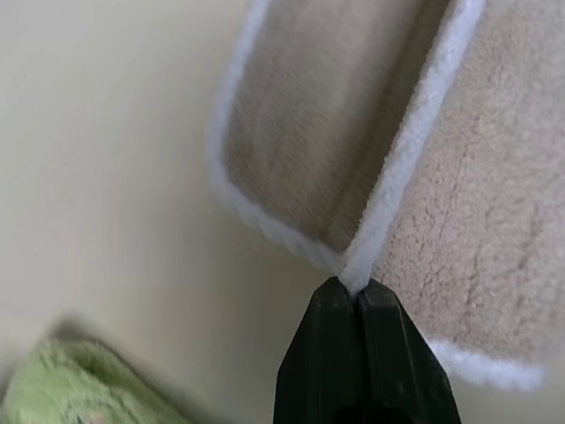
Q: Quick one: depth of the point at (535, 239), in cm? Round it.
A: approx. 15 cm
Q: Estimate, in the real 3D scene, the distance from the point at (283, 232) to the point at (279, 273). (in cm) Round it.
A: approx. 2 cm
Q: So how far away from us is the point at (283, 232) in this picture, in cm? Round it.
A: approx. 19 cm
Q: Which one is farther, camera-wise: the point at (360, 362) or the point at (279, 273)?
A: the point at (279, 273)
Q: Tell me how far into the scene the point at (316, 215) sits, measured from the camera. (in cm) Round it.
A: approx. 19 cm
